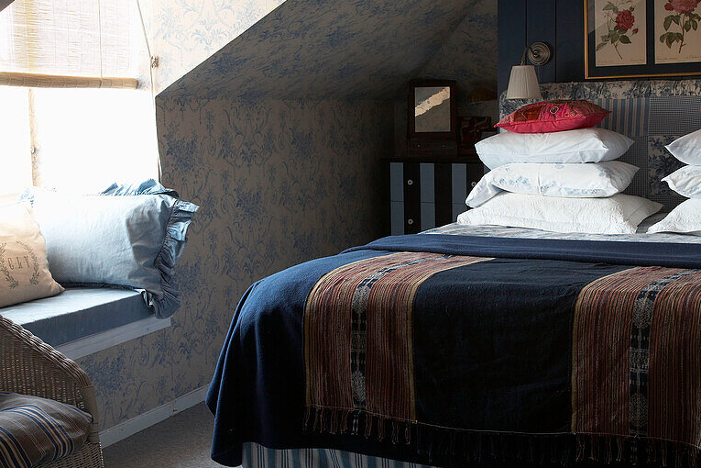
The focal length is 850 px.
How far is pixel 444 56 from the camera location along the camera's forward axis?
15.6ft

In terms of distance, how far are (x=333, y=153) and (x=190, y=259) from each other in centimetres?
126

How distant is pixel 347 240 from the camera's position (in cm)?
482

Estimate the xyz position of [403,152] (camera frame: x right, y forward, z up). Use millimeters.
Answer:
(329, 5238, 502)

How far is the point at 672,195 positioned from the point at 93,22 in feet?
8.38

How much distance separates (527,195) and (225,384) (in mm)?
1625

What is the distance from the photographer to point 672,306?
76.2 inches

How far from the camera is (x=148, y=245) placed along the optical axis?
10.5ft

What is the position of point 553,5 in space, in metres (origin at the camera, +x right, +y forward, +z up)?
(0.96, 3.98, 1.09)

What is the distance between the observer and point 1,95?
321 cm

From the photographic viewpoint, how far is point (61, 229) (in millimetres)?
3228

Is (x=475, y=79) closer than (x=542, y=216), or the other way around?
(x=542, y=216)

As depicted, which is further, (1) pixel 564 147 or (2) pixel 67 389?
(1) pixel 564 147

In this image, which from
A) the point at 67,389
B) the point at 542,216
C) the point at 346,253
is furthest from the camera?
the point at 542,216

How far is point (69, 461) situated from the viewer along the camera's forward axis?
7.11ft

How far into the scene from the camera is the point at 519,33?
408 centimetres

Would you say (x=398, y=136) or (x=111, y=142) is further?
(x=398, y=136)

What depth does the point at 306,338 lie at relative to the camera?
7.59 ft

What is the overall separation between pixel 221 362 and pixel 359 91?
259 cm

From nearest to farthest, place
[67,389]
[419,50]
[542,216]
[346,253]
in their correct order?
[67,389] → [346,253] → [542,216] → [419,50]

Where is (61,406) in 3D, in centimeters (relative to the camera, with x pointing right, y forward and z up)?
(-73, 222, -44)

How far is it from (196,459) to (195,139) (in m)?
1.34

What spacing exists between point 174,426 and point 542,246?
1.68 metres
